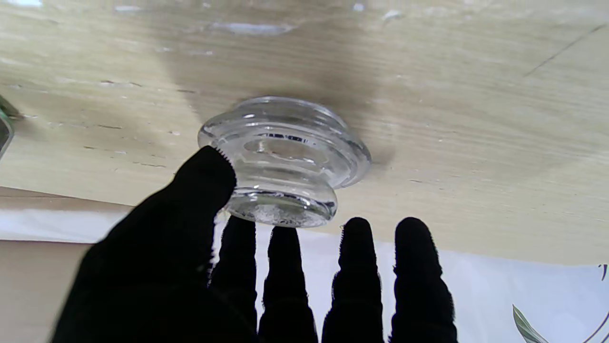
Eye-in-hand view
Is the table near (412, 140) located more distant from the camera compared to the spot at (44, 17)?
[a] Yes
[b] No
[a] Yes
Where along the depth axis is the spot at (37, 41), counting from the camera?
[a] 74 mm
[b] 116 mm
[b] 116 mm
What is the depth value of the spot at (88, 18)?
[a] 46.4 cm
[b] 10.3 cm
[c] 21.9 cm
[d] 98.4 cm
[b] 10.3 cm
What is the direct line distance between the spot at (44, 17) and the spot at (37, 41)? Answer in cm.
1.8 cm
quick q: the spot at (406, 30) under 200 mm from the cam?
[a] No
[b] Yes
[b] Yes
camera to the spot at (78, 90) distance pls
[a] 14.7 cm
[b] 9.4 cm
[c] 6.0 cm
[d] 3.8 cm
[a] 14.7 cm
